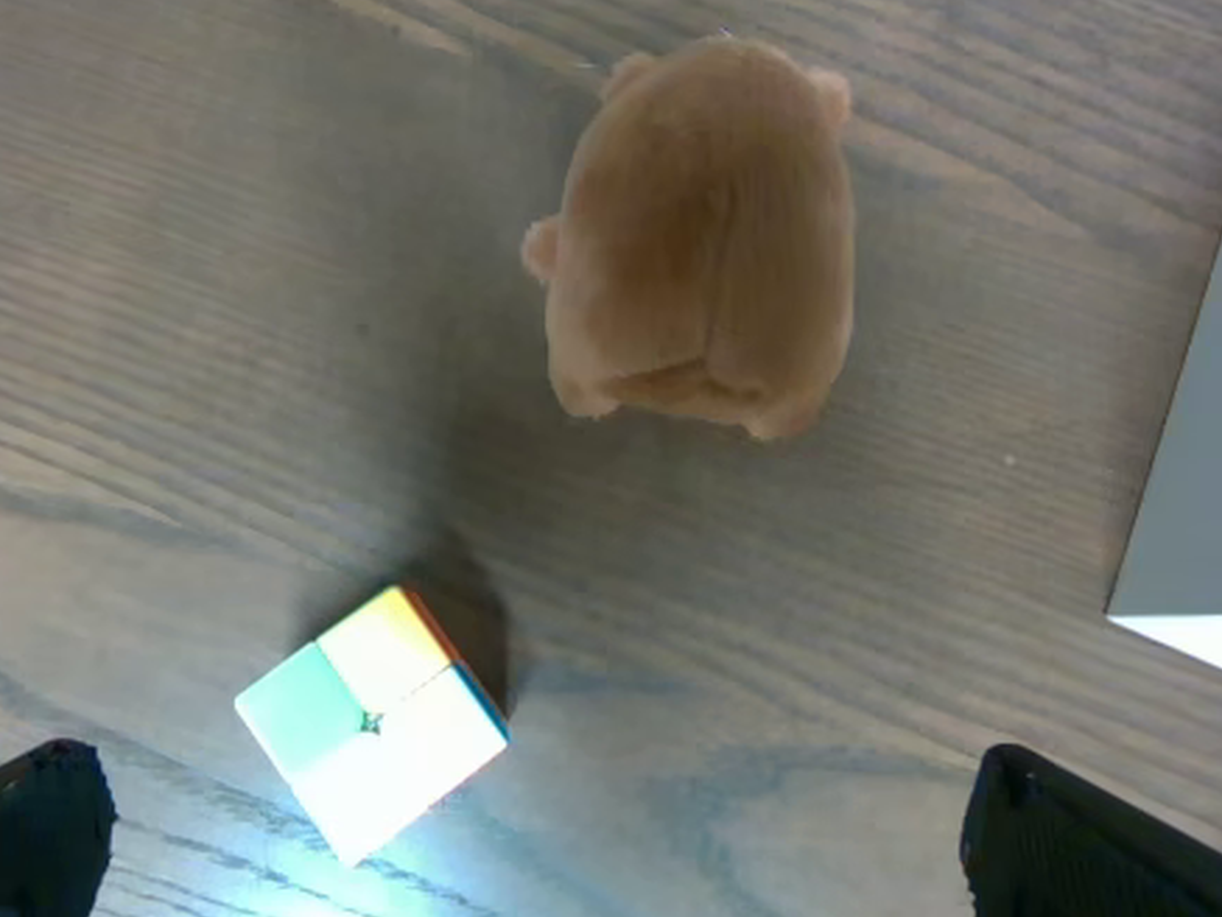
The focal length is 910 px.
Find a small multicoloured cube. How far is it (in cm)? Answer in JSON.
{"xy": [370, 717], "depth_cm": 22.2}
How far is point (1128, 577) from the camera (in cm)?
27.9
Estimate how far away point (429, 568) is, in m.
0.28
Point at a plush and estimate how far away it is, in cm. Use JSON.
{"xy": [689, 258], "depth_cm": 22.3}
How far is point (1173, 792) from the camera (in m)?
0.28
